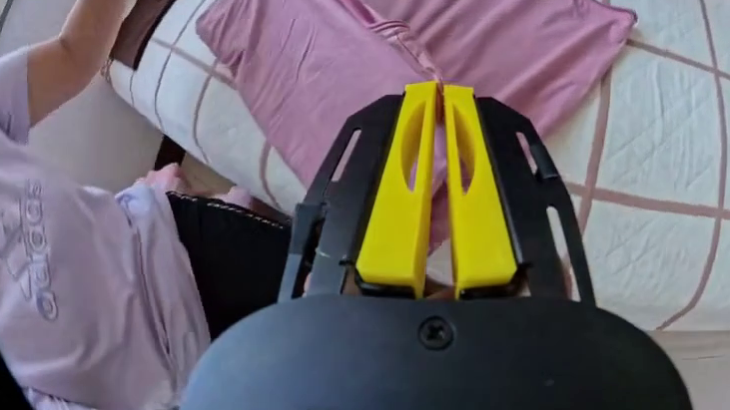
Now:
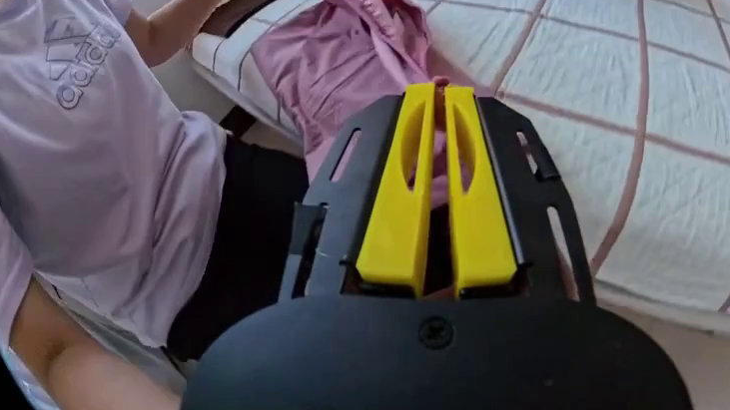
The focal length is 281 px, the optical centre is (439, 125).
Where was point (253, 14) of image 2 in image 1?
[157, 25]
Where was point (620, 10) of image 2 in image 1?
out of view
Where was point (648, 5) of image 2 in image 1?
out of view
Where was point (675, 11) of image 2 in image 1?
out of view
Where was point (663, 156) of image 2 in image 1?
[613, 213]
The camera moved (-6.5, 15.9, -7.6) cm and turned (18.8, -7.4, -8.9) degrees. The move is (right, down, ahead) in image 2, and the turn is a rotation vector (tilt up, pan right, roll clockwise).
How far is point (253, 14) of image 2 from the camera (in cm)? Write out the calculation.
Match in image 1: (157, 25)
Lens distortion: too large to triangulate
Depth by eye ≈ 68.5 cm
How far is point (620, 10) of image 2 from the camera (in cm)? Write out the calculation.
Match in image 1: out of view, so can't triangulate
Depth by eye ≈ 43.5 cm
